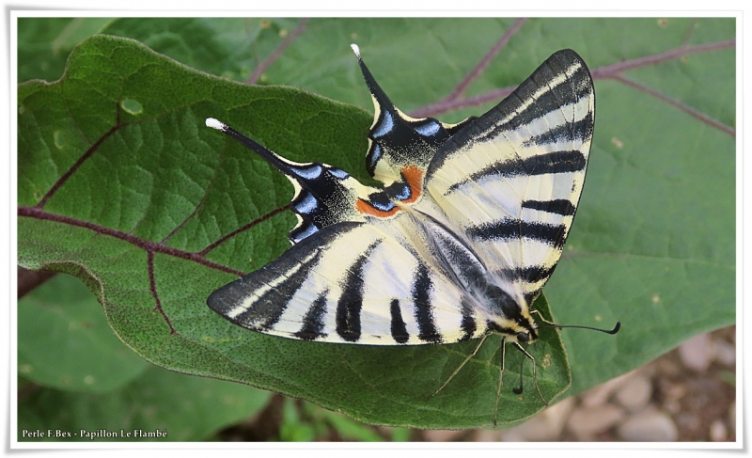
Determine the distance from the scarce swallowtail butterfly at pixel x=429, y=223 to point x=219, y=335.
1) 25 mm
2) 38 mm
2)
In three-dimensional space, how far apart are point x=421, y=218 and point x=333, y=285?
22 mm
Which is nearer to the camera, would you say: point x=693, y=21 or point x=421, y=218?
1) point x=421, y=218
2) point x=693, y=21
1)
